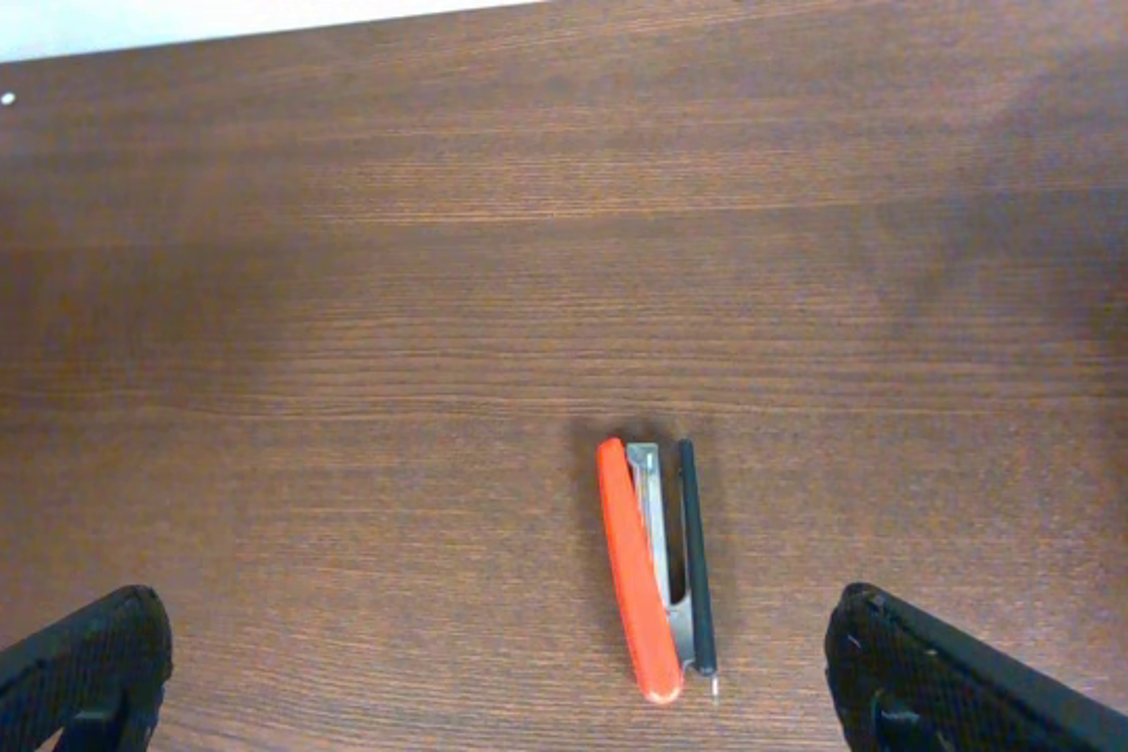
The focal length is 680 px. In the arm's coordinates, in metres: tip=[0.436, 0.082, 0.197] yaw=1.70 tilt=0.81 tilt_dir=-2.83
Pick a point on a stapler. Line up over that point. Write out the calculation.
Stapler: at (667, 627)
Going straight down, the gripper lands at: (590, 619)
Error right in the image ≈ 0.030 m
Error up in the image ≈ -0.003 m
Image right, in the arm's axes = (cos(yaw), sin(yaw)) = (cos(1.70), sin(1.70)) = (-0.129, 0.992)
Image up, in the arm's axes = (-sin(yaw), cos(yaw)) = (-0.992, -0.129)
Move = error right × image right + error up × image up = 0.030 × (-0.129, 0.992) + (-0.003) × (-0.992, -0.129) = (-0.001, 0.030) m
New position = tip + move = (0.436, 0.082) + (-0.001, 0.030) = (0.435, 0.112) m
Distance to move = √((-0.001)² + 0.030²) = 0.030 m
Lined up before the move (within 0.02 m)? 0.030 ≥ 0.02, so no
